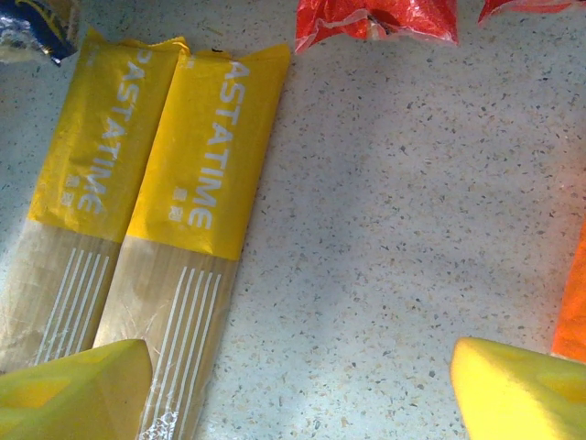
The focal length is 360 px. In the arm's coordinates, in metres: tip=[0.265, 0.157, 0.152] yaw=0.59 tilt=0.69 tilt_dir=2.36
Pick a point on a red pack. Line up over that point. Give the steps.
Red pack: at (322, 18)
Spot straight below the gripper: (335, 324)
Error right in the picture ≈ 0.004 m
Error up in the picture ≈ 0.154 m
Picture right, in the arm's axes = (cos(yaw), sin(yaw)) = (cos(0.59), sin(0.59)) = (0.831, 0.556)
Picture up, in the arm's axes = (-sin(yaw), cos(yaw)) = (-0.556, 0.831)
Move = error right × picture right + error up × picture up = 0.004 × (0.831, 0.556) + 0.154 × (-0.556, 0.831) = (-0.082, 0.130) m
New position = tip + move = (0.265, 0.157) + (-0.082, 0.130) = (0.183, 0.287) m
Distance to move = √((-0.082)² + 0.130²) = 0.154 m
Lined up already (within 0.02 m)? 0.154 ≥ 0.02, so no
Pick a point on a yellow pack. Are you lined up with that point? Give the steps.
Yellow pack: at (196, 197)
Spot straight below the gripper: (335, 324)
Error right in the picture ≈ -0.084 m
Error up in the picture ≈ 0.081 m
Picture right, in the arm's axes = (cos(yaw), sin(yaw)) = (cos(0.59), sin(0.59)) = (0.831, 0.556)
Picture up, in the arm's axes = (-sin(yaw), cos(yaw)) = (-0.556, 0.831)
Move = error right × picture right + error up × picture up = -0.084 × (0.831, 0.556) + 0.081 × (-0.556, 0.831) = (-0.115, 0.021) m
New position = tip + move = (0.265, 0.157) + (-0.115, 0.021) = (0.150, 0.178) m
Distance to move = √((-0.115)² + 0.021²) = 0.117 m
Lined up (within 0.02 m)? 0.117 ≥ 0.02, so no
